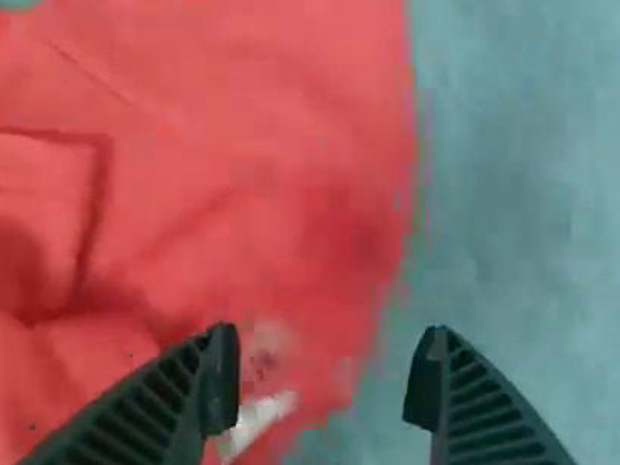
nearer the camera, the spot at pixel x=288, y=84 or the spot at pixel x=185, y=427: spot at pixel x=185, y=427
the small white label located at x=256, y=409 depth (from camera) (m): 0.232
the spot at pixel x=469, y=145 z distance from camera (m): 0.247
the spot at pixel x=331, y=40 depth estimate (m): 0.230
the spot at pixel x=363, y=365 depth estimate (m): 0.242
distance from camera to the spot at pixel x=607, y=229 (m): 0.265
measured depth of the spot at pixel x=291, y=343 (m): 0.233
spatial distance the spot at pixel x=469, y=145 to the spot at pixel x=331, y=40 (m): 0.062
